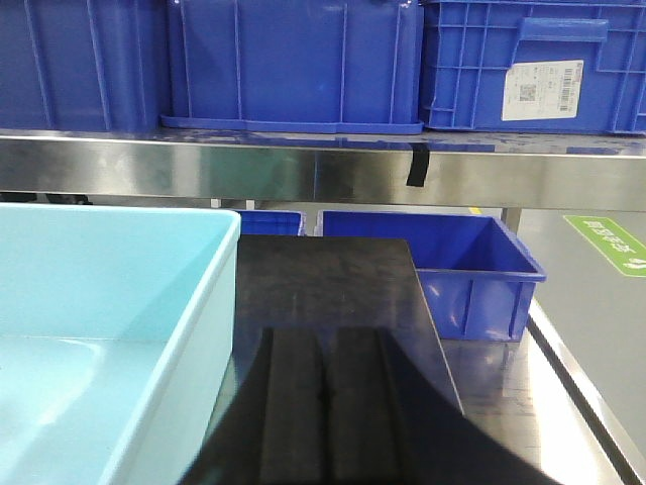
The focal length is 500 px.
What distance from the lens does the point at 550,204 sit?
0.54 metres

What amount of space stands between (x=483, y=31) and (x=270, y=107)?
11.74 inches

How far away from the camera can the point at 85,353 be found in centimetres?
35.3

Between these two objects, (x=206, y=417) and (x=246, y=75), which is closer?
(x=206, y=417)

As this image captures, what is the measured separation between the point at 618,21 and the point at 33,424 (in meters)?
0.76

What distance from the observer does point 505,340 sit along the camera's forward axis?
1.20 meters

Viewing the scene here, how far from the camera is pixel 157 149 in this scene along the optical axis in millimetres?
522

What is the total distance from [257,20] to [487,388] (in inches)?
33.66

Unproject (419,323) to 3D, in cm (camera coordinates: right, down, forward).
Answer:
(8.0, 8.1, 41.5)

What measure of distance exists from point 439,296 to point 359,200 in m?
0.66

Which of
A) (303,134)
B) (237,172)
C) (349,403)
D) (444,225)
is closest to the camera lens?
(349,403)

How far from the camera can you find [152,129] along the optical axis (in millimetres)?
629

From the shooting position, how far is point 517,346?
1209 millimetres

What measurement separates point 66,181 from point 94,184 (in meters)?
0.03

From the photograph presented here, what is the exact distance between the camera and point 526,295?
1.14m

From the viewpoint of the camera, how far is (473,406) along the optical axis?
101.5 cm

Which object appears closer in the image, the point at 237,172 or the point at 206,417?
the point at 206,417

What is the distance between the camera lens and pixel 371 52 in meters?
0.65

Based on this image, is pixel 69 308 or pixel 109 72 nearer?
pixel 69 308

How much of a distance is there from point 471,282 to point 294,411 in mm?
1089

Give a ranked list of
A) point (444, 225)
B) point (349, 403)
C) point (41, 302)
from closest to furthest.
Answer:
point (349, 403) → point (41, 302) → point (444, 225)

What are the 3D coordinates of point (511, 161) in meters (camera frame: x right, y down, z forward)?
(0.196, -0.068, 0.522)

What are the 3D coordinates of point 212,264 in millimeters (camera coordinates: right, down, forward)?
(-59, 21, 270)
